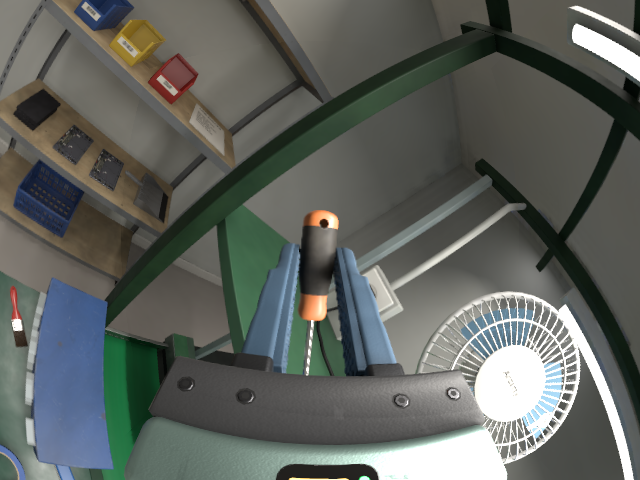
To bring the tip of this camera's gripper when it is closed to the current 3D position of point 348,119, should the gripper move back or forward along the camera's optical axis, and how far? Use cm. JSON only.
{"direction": "forward", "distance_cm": 12.9}

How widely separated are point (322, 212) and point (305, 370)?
0.349ft

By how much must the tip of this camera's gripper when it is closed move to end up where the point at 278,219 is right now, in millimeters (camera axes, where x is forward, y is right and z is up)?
(1834, -330, 175)

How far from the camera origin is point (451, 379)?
56 millimetres

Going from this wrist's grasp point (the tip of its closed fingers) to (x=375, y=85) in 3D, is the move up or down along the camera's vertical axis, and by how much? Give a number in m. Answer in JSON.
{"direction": "up", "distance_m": 0.209}

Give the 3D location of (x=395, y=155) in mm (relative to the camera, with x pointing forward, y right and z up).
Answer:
(1892, 605, 677)

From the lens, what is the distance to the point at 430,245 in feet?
6.677

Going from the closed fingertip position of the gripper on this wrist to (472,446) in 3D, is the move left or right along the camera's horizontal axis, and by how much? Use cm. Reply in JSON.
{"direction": "right", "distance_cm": 3.6}

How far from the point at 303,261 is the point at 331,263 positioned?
0.057 feet

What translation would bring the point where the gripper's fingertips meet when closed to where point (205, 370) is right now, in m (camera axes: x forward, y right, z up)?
(-0.114, -0.027, -0.022)

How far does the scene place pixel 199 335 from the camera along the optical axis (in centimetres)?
174.6

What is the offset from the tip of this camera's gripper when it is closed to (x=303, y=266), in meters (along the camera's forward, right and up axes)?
(-0.012, -0.008, -0.005)

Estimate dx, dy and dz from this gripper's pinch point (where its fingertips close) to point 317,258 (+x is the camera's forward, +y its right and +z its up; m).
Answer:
(-0.013, 0.001, 0.000)

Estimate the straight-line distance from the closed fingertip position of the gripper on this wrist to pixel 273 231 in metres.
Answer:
0.353

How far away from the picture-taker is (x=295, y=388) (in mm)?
53

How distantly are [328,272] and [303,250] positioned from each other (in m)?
0.021

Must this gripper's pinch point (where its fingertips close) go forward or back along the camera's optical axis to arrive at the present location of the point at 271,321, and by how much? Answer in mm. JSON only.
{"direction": "back", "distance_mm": 78}

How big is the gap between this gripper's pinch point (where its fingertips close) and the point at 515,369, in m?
0.224

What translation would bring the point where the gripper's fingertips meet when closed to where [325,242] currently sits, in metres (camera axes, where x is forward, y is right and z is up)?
(-0.012, 0.005, 0.010)

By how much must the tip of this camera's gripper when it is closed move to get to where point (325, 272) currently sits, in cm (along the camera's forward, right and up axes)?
(-1.2, 0.5, -0.9)
